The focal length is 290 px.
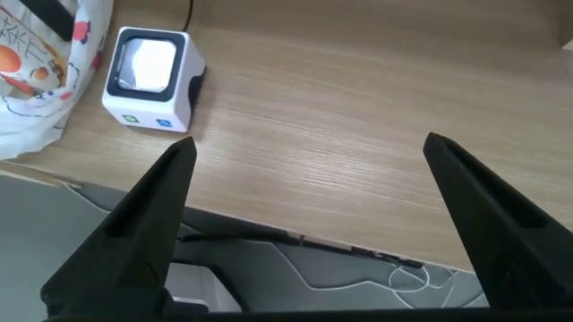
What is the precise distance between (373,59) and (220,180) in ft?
0.903

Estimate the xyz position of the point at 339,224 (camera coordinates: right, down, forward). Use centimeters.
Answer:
(6.4, 7.6, 35.4)

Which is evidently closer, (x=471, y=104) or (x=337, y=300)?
(x=471, y=104)

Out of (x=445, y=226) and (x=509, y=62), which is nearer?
(x=445, y=226)

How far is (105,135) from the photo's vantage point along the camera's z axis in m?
0.397

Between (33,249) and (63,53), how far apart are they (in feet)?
3.257

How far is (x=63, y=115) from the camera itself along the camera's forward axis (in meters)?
0.385

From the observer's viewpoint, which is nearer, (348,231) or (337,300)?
(348,231)

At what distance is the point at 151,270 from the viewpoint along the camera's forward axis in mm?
78

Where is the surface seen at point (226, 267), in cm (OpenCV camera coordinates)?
(-21.2, 37.8, 104.3)

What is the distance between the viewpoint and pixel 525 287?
7.0cm

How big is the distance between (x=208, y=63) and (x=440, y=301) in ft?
3.539

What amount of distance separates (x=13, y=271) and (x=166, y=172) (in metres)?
1.394

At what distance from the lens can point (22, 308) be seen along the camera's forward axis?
1010 millimetres

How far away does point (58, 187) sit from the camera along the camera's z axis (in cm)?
113.8

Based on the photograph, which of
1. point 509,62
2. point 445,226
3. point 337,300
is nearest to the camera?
point 445,226

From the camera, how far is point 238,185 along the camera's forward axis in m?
0.371

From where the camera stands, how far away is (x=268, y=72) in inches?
16.56

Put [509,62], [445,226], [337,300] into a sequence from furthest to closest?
[337,300] → [509,62] → [445,226]

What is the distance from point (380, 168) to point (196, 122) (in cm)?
25.0

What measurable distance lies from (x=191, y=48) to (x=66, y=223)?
3.535ft

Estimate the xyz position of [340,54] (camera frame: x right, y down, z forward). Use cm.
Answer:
(7.8, -15.7, 42.7)

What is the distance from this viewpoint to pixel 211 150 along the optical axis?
386mm
